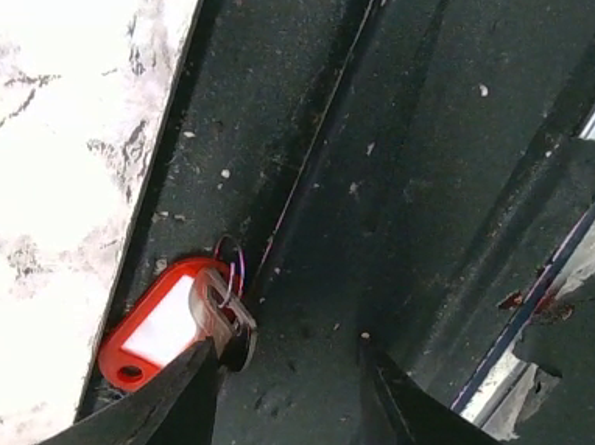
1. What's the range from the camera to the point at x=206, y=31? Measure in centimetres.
Roughly 11.5 centimetres.
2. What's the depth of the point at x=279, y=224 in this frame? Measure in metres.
Roughly 0.134 metres.
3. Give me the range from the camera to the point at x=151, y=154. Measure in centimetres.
Roughly 12.4 centimetres.
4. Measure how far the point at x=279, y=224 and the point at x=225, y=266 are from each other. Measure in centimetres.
Roughly 1.6 centimetres.
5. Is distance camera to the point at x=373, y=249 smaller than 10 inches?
Yes.
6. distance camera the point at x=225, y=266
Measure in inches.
Roughly 5.5 inches.
